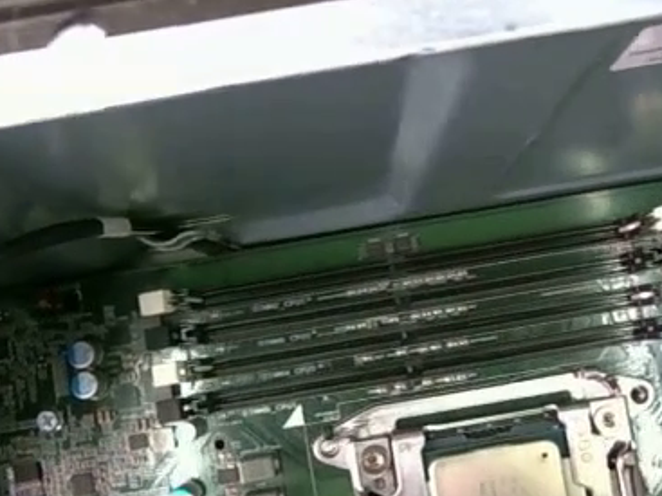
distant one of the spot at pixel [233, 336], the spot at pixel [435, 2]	The spot at pixel [233, 336]
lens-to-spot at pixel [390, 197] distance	19.6cm
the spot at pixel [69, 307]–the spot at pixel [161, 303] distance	3.8cm
